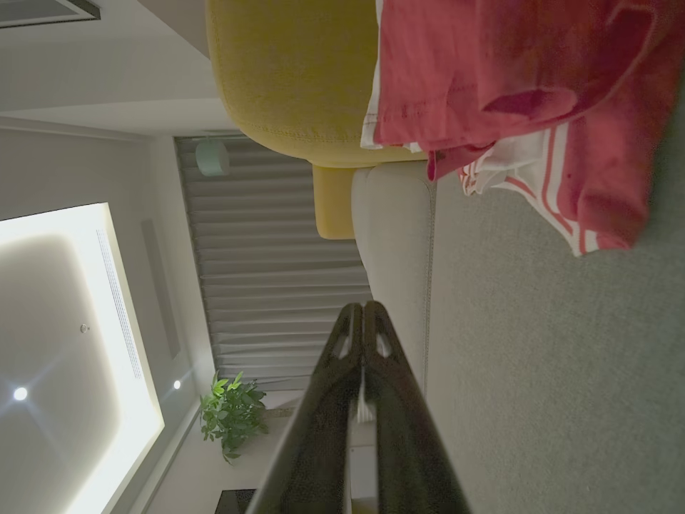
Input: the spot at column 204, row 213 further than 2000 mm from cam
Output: Yes.
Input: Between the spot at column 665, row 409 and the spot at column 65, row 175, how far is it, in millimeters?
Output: That's roughly 3356 mm.
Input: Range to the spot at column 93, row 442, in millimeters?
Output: 2596 mm, roughly.
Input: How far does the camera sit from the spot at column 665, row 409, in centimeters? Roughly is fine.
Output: The spot at column 665, row 409 sits about 12 cm away.
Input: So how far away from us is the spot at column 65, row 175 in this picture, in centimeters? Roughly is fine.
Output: The depth is 264 cm.
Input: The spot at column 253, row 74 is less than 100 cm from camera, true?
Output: Yes.
